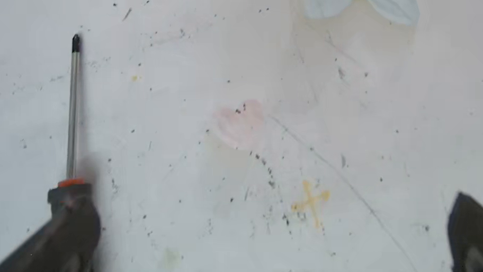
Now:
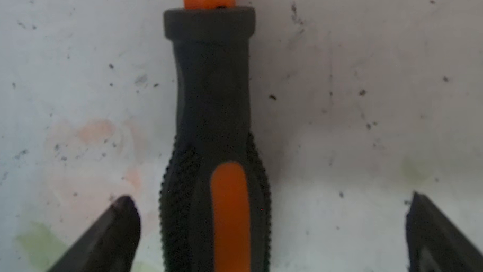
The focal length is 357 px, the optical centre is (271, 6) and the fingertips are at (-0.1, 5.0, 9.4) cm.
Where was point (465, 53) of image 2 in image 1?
[186, 186]
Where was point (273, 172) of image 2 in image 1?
[103, 263]
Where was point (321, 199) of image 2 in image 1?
out of view
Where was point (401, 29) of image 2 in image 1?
[159, 181]
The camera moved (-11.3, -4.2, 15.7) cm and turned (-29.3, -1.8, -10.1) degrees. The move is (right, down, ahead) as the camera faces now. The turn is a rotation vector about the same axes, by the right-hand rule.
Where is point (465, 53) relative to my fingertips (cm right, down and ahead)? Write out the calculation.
In image 1: (186, 186)
Lens distortion: small
With the camera's turn undone = (186, 186) rotated by (29.3, 1.8, 10.1) degrees = (194, -24)
Disparity in x = 194 − 465 = -271 px
Pixels from centre = 194 − 271 = -77 px
Depth = (focal length × move right − pixels from centre × move ahead) / disparity = (357 × (-11.3) − (-77) × 15.7) / (-271) = (-4034.1 − (-1208.9)) / (-271) = -2825.2 / (-271) = 10.4 cm
Right of the camera = (x − centre x) × depth / focal length = (465 − 271) × 10.4 / 357 = 5.7 cm
Down from the camera = (y − centre y) × depth / focal length = (53 − 6) × 10.4 / 357 = 1.4 cm
From the fingertips = (right, down, depth) − fingertips = (5.7, 1.4, 10.4) − (-0.1, 5.0, 9.4) = (5.8, -3.6, 1.0) cm
Would the fingertips close on that exact spot? no
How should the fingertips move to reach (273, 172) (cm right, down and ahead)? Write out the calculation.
In image 1: (103, 263)
Lens distortion: small
With the camera's turn undone = (103, 263) rotated by (29.3, 1.8, 10.1) degrees = (123, 21)
Disparity in y = 21 − 172 = -151 px
Pixels from centre = 21 − 6 = 15 px
Depth = (focal length × move down − pixels from centre × move ahead) / disparity = (357 × (-4.2) − 15 × 15.7) / (-151) = (-1499.4 − 235.5) / (-151) = -1734.9 / (-151) = 11.5 cm
Right of the camera ≈ 0.0 cm
Down from the camera ≈ 5.0 cm
From the fingertips = (right, down, depth) − fingertips = (0.0, 5.0, 11.5) − (-0.1, 5.0, 9.4) = (0.1, 0.0, 2.1) cm
Would the fingertips close on that exact spot? no
